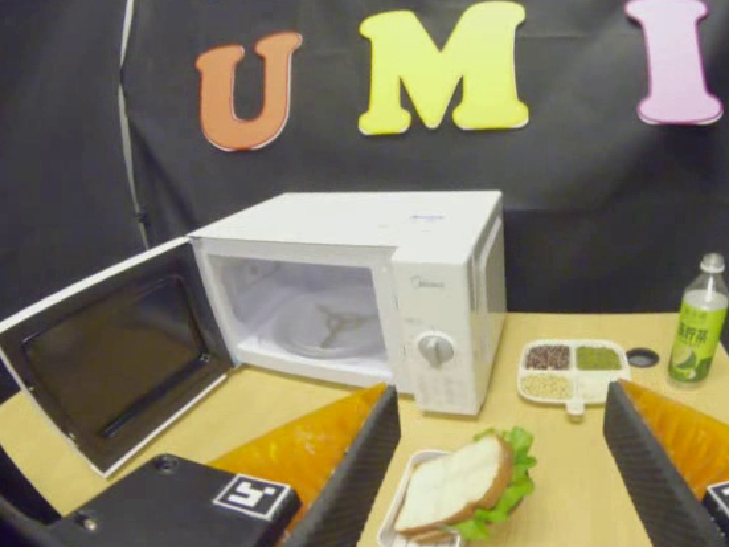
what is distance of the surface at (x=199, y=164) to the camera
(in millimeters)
980 mm.
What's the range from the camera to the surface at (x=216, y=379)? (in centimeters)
63.6 cm.
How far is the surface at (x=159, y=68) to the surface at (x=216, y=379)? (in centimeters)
86.2 cm.
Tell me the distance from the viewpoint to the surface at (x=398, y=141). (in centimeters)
81.6 cm.
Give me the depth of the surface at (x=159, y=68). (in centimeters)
89.7 cm.
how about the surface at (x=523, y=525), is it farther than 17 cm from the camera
Yes.
